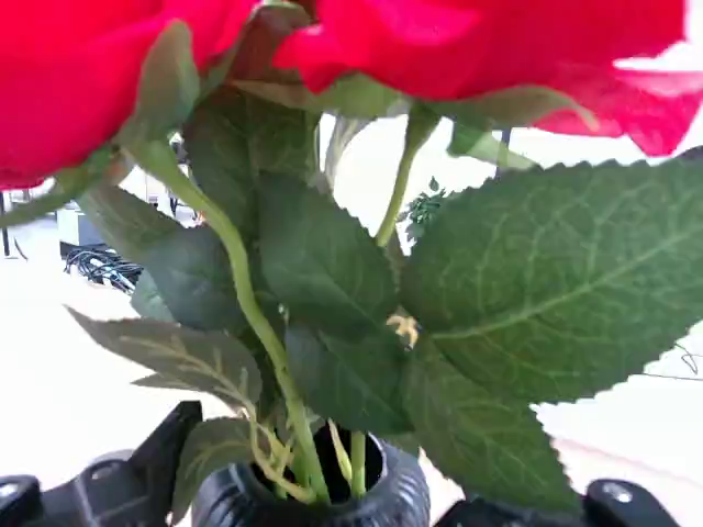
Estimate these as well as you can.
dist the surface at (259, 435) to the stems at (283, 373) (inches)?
1.4 in.
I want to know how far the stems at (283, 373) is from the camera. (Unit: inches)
5.2 in.
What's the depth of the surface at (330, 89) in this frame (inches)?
3.8 in.
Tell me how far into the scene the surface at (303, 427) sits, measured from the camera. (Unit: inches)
5.6 in.
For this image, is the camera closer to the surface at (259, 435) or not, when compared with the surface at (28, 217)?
Nope.
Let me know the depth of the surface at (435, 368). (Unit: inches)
3.6 in.
